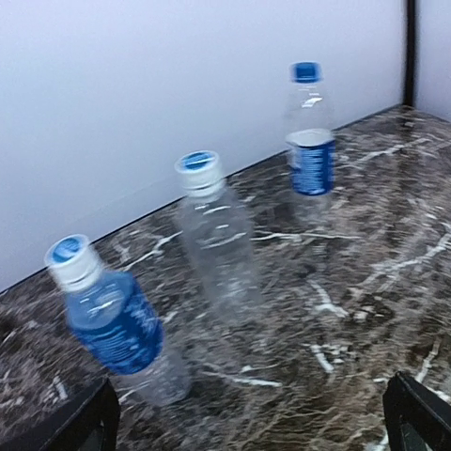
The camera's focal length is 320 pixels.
> From the camera's perspective, if the gripper moves sideways to knock the glossy blue label at (x=128, y=343) aside, is the gripper side closest to the glossy blue label at (x=128, y=343) its left or right?
Left.
> Turn the image a quarter turn anticlockwise: which of the blue-labelled bottle at (x=112, y=317) or the dark blue cap at (x=305, y=72) is then nearer the right-hand edge?
The blue-labelled bottle.
> If something were placed exactly halfway between the white cap at (x=74, y=263) and the dark blue cap at (x=305, y=72), would it appear to the right of the white cap at (x=74, y=263)?
Yes.
> To bring the glossy blue label at (x=128, y=343) into the middle of the view after focusing on the dark blue cap at (x=305, y=72), should I tell the operator to pan left or right?
Left.
> Is the right half of the image free of the blue-labelled bottle at (x=112, y=317)?
Yes.
